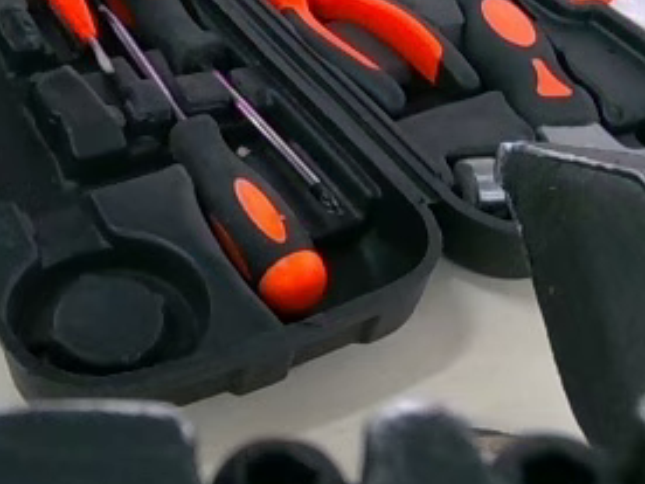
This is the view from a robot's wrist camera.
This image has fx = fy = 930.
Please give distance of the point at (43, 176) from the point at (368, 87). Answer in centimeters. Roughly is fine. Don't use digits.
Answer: Twelve centimetres.
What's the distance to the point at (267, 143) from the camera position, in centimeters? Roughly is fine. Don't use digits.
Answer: Thirty-three centimetres.
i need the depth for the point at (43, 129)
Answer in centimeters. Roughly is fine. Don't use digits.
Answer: Thirty-two centimetres.
